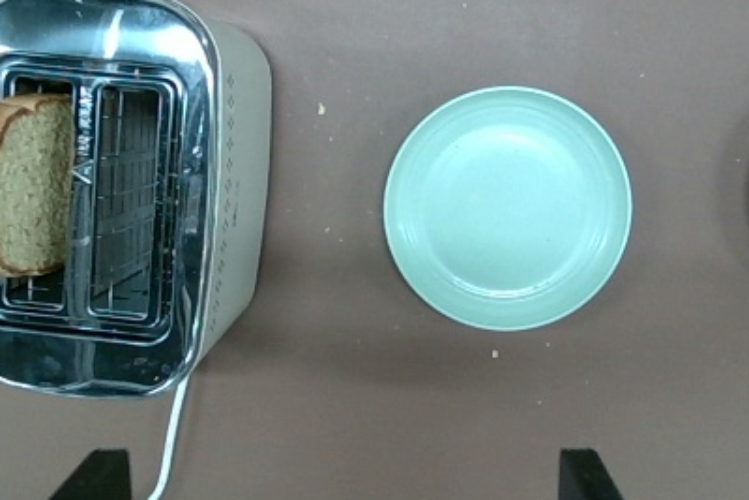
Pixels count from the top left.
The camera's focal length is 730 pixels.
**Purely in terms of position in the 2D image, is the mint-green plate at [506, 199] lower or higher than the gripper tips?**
Higher.

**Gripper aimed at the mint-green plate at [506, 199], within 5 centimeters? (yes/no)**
No.

